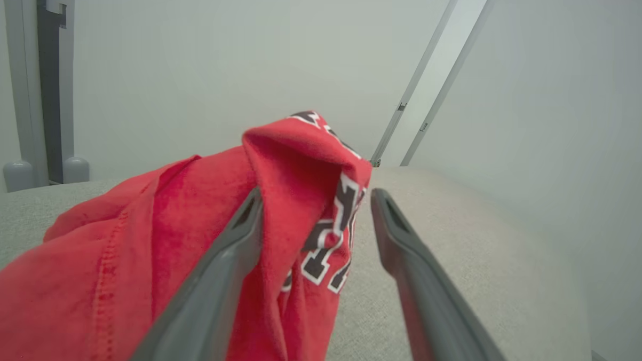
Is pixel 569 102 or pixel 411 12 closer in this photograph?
pixel 569 102

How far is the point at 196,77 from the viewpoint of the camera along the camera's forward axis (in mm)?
533

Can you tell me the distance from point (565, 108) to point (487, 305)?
2.396 feet

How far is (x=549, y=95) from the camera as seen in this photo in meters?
0.740

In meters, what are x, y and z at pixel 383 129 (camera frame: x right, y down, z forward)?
(0.267, -0.220, 1.121)

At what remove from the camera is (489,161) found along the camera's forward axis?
2.923ft

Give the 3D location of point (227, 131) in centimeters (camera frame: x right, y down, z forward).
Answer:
(-23.4, -12.2, 65.2)

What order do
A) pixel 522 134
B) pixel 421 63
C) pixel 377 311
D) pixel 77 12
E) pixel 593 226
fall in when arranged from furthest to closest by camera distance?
1. pixel 421 63
2. pixel 522 134
3. pixel 593 226
4. pixel 77 12
5. pixel 377 311

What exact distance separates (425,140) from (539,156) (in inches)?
15.99

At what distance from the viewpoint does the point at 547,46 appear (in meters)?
0.736

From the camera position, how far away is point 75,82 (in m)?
0.413

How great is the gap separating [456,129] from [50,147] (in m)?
1.138

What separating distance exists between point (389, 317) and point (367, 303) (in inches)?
0.92

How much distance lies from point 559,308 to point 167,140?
0.778 m

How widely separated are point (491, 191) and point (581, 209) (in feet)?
0.794

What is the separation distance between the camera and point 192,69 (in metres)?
0.520

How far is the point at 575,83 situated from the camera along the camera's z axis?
27.18 inches

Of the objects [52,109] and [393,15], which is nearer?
[52,109]

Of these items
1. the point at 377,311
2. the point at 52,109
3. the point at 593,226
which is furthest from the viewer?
the point at 593,226

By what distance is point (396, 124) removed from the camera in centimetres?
116.1

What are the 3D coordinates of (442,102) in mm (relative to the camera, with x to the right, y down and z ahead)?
(480, -309, 1028)

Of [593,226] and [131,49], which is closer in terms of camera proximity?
[131,49]

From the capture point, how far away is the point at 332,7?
2.115 ft
